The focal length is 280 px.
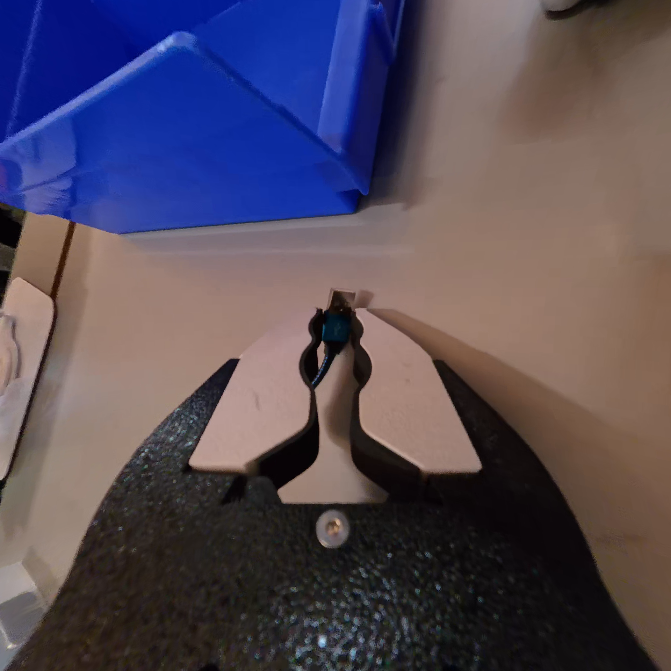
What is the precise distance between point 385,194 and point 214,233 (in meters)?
0.133

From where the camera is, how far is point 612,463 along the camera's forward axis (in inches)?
3.82

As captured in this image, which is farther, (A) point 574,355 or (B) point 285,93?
(B) point 285,93

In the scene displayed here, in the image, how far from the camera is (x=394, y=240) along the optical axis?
0.474 feet

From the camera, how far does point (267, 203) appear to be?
15.4 centimetres

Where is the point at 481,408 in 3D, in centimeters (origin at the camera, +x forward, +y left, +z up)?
(7.7, -4.0, -2.0)

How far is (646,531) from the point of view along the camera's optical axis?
91mm

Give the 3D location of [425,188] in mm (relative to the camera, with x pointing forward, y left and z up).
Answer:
(140, -45, 73)

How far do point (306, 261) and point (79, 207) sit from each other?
0.173 m

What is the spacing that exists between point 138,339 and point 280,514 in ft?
0.815

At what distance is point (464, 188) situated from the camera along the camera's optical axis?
0.431 feet

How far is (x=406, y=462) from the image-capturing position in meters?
0.064

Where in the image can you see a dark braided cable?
(323, 367)

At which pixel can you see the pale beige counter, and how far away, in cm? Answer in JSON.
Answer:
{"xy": [508, 236], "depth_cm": 12.0}

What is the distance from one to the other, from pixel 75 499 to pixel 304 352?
308 mm

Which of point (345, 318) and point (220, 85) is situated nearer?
point (220, 85)

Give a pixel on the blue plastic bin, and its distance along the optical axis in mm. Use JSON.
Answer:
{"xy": [203, 145], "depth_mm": 105}

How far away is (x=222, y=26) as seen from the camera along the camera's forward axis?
9.19 inches

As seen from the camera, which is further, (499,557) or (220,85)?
(220,85)

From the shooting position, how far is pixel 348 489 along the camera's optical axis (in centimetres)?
14.0
